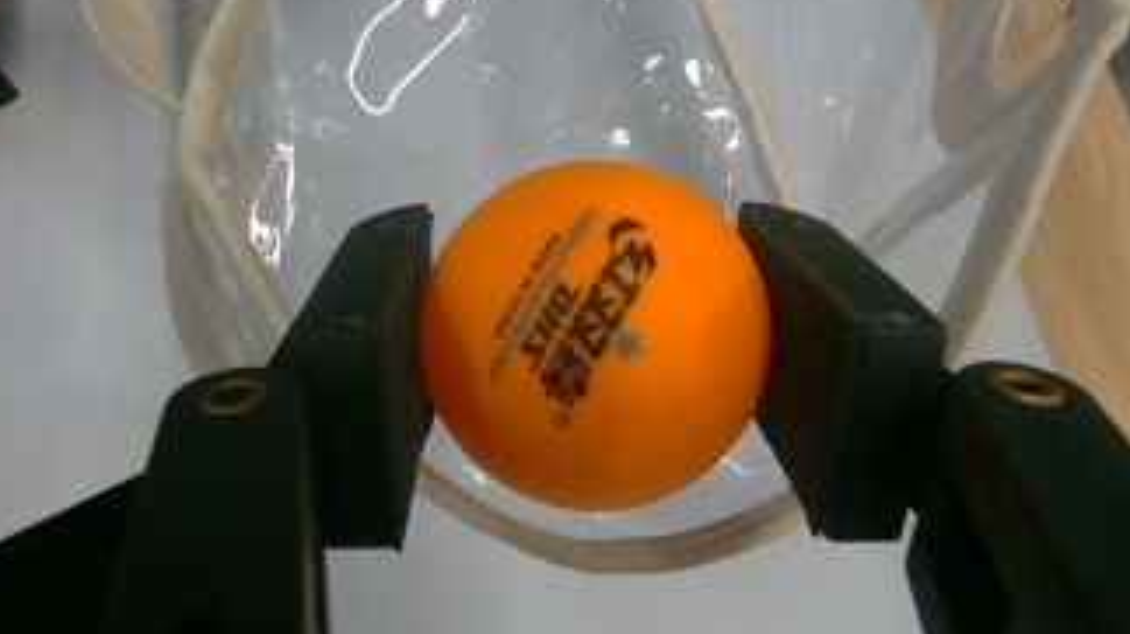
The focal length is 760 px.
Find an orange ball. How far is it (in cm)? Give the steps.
Pixel: (596, 306)
Opposite edges: (594, 162), (594, 509)
Apparent size = 509 - 162 = 347 px
Physical size ≈ 4.2 cm
Distance from the camera = focal length × physical size / apparent size = 760 × 4.2 / 347 = 9.2 cm
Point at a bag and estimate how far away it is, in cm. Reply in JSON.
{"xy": [823, 36], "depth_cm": 35.8}
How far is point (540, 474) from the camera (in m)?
0.088
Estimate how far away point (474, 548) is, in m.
0.298
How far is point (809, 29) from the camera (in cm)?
35.9
